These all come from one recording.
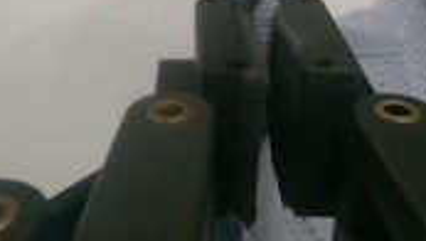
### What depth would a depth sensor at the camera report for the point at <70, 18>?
6.0in

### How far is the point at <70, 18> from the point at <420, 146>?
4.4in

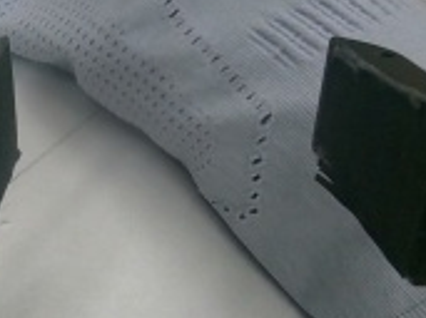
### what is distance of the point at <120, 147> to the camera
7.4in

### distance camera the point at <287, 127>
6.6in

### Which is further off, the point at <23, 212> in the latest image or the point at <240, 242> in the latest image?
The point at <240, 242> in the latest image

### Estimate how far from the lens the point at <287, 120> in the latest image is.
6.6in

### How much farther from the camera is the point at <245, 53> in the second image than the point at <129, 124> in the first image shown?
3.5in

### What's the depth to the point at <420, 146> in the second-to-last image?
2.9in

